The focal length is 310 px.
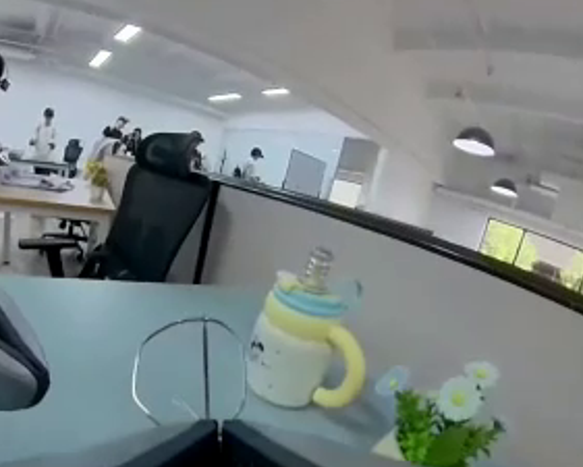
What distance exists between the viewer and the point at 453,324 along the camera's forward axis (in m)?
0.602

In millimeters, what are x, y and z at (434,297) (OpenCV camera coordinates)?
(300, 127, 639)

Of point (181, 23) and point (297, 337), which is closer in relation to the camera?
point (297, 337)

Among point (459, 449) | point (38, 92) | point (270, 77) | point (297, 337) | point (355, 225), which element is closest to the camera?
point (459, 449)

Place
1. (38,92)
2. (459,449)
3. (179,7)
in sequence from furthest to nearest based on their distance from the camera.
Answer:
1. (38,92)
2. (179,7)
3. (459,449)

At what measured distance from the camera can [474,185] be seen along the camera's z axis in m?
5.590

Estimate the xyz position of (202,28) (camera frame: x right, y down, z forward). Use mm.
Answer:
(-729, -1897, 2565)

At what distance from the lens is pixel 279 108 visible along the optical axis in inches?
219.24

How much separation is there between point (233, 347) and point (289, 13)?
363.1 centimetres

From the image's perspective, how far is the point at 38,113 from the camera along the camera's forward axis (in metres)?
4.025

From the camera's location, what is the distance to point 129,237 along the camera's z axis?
3.807ft

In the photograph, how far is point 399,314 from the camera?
0.681 metres

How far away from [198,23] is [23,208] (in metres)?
2.312

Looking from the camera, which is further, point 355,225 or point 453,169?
point 453,169

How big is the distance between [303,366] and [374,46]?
15.309 ft

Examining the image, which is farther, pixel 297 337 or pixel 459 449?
pixel 297 337

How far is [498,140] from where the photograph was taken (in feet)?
16.729

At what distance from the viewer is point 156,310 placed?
21.75 inches

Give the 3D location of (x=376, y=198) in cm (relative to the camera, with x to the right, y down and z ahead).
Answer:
(142.6, -59.6, 536.1)

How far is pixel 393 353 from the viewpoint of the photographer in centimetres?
66.9

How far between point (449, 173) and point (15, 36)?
26.439ft

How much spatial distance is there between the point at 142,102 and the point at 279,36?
3033mm

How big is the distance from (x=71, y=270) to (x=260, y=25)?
294.5 cm
